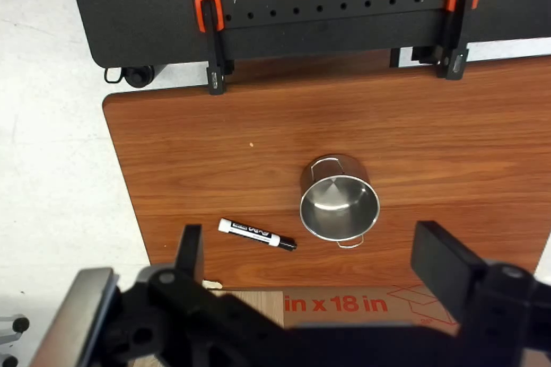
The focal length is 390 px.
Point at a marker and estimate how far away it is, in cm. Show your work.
Pixel: (229, 227)
Opposite edges: (219, 224), (296, 246)
Size in pixels = sqrt((296 - 219)^2 + (246 - 224)^2) = 80 px
Actual size: about 12.1 cm
Distance from the camera = focal length * actual size / size in pixels = 390 * 12.1 / 80 = 59.0 cm
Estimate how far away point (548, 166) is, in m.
0.49
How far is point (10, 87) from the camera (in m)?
1.35
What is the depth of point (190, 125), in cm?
51.0
